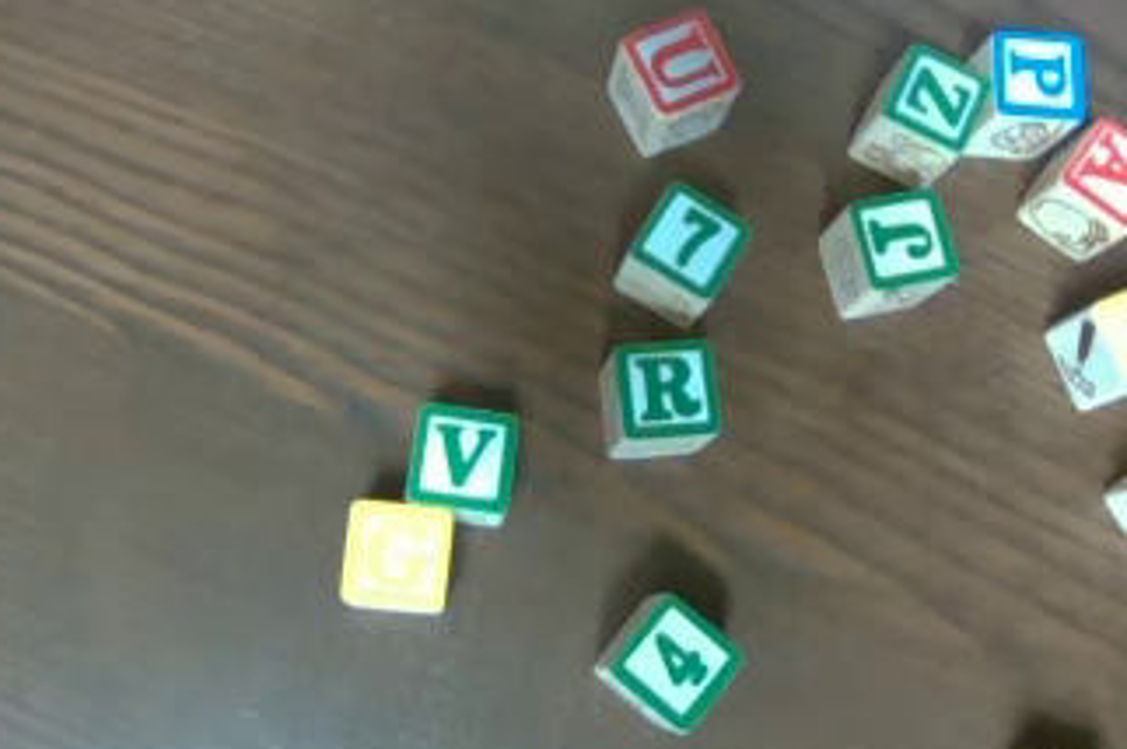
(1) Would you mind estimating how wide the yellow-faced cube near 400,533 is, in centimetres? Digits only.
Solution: 3.0
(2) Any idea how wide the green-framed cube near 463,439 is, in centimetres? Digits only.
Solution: 3.2
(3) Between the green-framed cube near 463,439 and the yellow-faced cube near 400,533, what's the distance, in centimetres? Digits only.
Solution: 3.4
